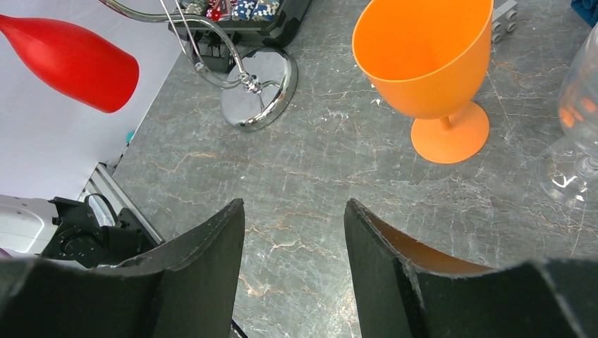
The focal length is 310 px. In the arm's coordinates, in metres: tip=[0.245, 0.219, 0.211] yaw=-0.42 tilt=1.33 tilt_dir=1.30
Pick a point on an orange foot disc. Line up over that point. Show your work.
Orange foot disc: pixel (443, 146)
Spot straight below the gripper: (399, 253)
Error right in the image ≈ 0.059 m
Error up in the image ≈ 0.103 m
Image right, in the arm's axes = (cos(yaw), sin(yaw)) = (cos(-0.42), sin(-0.42)) = (0.913, -0.408)
Image up, in the arm's axes = (-sin(yaw), cos(yaw)) = (0.408, 0.913)
Move = error right × image right + error up × image up = 0.059 × (0.913, -0.408) + 0.103 × (0.408, 0.913) = (0.096, 0.070) m
Target = tip + move = (0.245, 0.219) + (0.096, 0.070) = (0.341, 0.289) m
Distance to move = √(0.096² + 0.070²) = 0.119 m
Already lined up (within 0.02 m)? 0.119 ≥ 0.02, so no
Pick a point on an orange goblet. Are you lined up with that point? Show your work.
Orange goblet: pixel (420, 39)
Spot straight below the gripper: (399, 253)
Error right in the image ≈ 0.066 m
Error up in the image ≈ 0.142 m
Image right, in the arm's axes = (cos(yaw), sin(yaw)) = (cos(-0.42), sin(-0.42)) = (0.913, -0.408)
Image up, in the arm's axes = (-sin(yaw), cos(yaw)) = (0.408, 0.913)
Move = error right × image right + error up × image up = 0.066 × (0.913, -0.408) + 0.142 × (0.408, 0.913) = (0.118, 0.103) m
Target = tip + move = (0.245, 0.219) + (0.118, 0.103) = (0.363, 0.322) m
Distance to move = √(0.118² + 0.103²) = 0.157 m
Lined up (within 0.02 m)? 0.157 ≥ 0.02, so no
